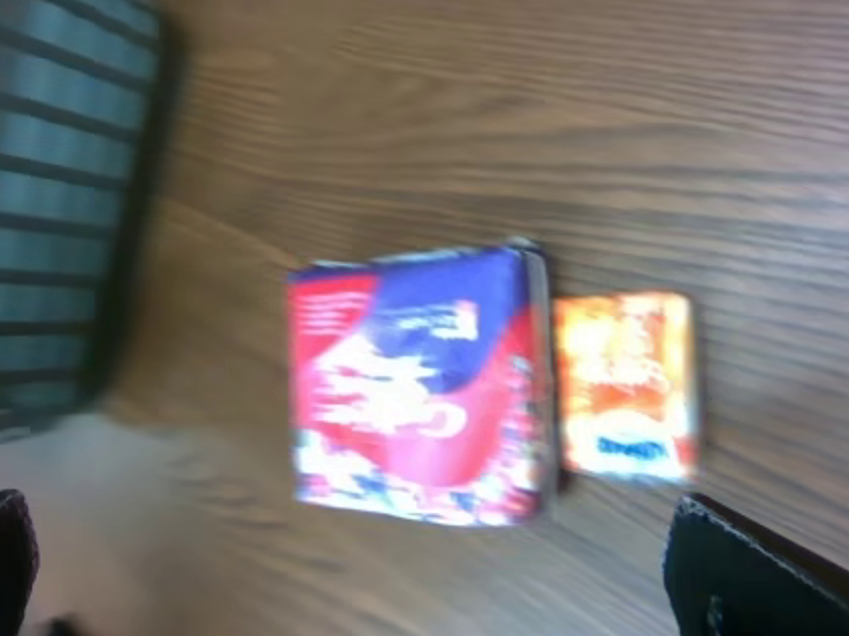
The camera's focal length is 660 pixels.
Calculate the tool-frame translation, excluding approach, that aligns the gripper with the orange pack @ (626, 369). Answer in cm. right 11.5 cm, then down 7.1 cm
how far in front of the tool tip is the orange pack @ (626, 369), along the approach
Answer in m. 0.160 m
